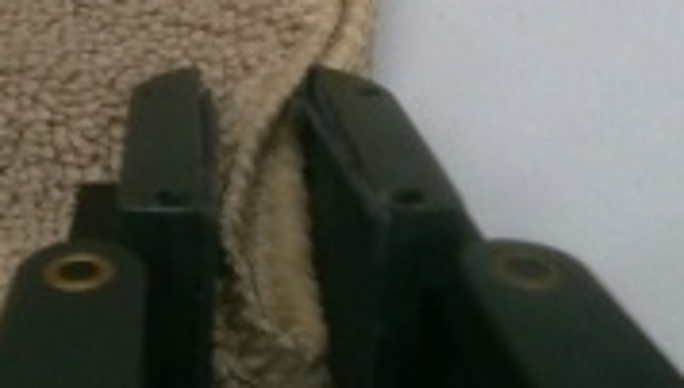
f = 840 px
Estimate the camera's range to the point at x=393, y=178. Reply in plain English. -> That's 3 inches.
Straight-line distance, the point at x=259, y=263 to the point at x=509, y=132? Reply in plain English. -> Close to 2 inches.
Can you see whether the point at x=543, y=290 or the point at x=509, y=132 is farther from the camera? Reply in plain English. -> The point at x=509, y=132 is more distant.
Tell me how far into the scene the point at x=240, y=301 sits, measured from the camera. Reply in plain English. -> About 4 inches.
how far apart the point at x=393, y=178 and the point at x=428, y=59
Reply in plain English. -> Looks like 2 inches.
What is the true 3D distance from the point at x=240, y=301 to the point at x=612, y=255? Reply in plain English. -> Estimated: 2 inches.
